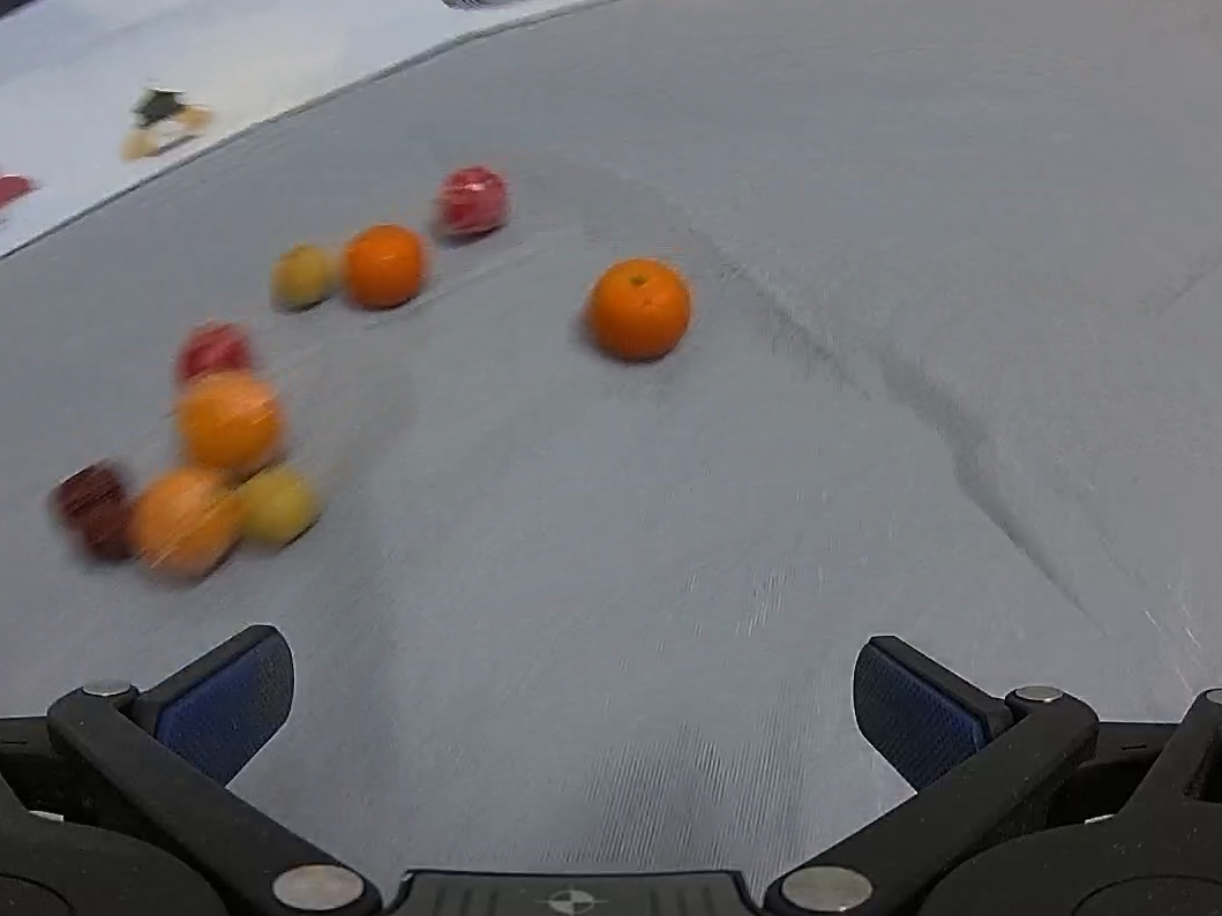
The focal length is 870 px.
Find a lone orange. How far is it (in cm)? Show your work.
Pixel: (638, 307)
Endpoints: (614, 359), (662, 263)
Size in the image = √((662 − 614)² + (359 − 263)²) = 107 px
True size ≈ 3.9 cm
Depth = focal length × true size ÷ size in the image = 870 × 3.9 ÷ 107 = 31.7 cm
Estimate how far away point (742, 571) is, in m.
0.247
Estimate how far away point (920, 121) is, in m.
0.406
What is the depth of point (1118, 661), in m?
0.212
